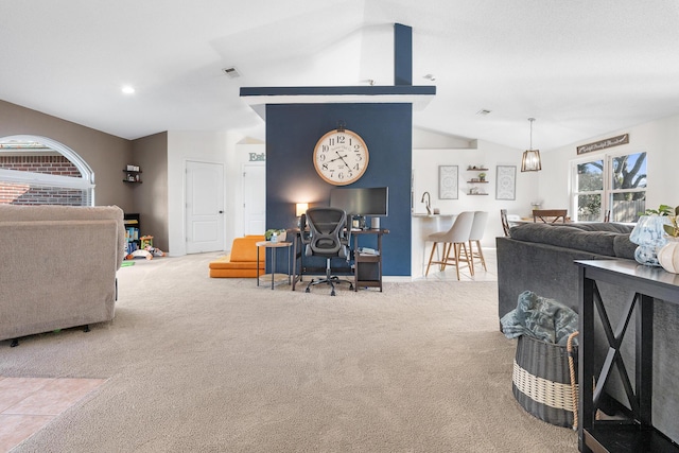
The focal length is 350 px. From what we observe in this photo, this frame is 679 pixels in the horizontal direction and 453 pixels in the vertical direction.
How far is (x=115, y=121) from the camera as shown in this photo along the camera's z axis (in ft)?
20.1

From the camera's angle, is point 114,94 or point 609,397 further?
point 114,94

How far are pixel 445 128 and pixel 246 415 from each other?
7.65 meters

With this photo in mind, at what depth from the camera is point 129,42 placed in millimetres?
3838

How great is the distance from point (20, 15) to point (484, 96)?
18.6 feet

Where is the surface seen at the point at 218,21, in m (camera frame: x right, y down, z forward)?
(-1.25, -2.11, 3.60)

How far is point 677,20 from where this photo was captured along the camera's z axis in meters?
2.96

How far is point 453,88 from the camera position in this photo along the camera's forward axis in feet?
17.6

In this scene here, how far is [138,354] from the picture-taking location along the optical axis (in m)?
2.16

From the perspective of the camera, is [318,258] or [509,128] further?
[509,128]

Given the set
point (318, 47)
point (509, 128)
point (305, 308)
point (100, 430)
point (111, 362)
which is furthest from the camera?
point (509, 128)

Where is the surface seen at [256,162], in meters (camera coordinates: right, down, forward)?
(-1.90, -1.45, 7.95)

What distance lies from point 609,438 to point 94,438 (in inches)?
74.6

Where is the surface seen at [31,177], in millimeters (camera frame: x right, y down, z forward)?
(-4733, -749, 5363)

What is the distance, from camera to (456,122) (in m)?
7.22

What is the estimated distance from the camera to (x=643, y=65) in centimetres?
372

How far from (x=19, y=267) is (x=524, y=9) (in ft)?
14.7

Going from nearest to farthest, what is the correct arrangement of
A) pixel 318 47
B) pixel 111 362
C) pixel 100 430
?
pixel 100 430, pixel 111 362, pixel 318 47

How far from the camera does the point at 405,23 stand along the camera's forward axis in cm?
396

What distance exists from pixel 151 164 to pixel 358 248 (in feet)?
17.1

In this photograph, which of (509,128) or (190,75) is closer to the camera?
(190,75)

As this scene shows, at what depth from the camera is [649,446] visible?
3.90 feet

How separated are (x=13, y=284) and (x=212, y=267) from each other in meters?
2.47
